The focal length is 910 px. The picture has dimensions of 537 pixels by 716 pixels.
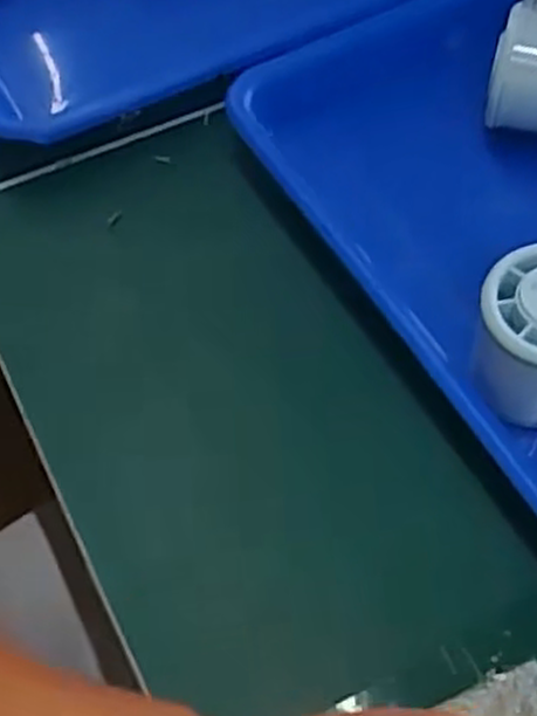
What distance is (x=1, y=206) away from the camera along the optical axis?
1.720 ft

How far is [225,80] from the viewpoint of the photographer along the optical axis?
0.485 meters

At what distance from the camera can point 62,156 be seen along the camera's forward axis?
1.614 ft

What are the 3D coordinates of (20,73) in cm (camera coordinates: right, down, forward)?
(-15.6, -17.9, 61.5)

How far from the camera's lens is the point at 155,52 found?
2.057ft

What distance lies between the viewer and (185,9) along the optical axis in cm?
62.0

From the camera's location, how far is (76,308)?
0.587 meters

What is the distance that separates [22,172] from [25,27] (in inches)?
5.91

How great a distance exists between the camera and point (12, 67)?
0.610 meters

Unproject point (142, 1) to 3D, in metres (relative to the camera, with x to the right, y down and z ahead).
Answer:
(-0.077, -0.221, 0.604)

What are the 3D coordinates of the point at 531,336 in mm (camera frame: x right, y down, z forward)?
(101, -8, 345)

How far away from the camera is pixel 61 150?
19.29 inches

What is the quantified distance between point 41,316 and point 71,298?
0.027 meters

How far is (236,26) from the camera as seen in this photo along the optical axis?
63.6 centimetres
